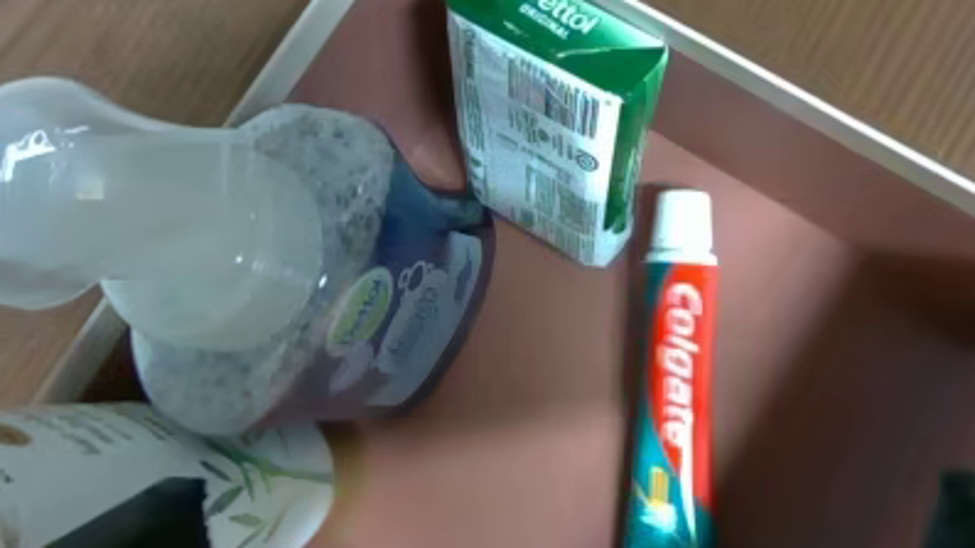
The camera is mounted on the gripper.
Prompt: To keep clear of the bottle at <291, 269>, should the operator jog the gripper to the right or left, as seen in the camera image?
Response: right

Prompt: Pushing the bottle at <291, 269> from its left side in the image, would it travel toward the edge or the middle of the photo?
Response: the middle

